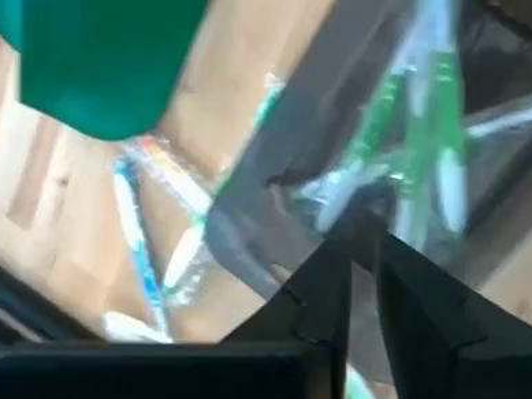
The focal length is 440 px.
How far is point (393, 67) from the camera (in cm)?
21.8
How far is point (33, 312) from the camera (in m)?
0.381
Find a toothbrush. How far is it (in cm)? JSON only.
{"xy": [122, 171], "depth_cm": 32.7}
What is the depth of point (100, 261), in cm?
36.1
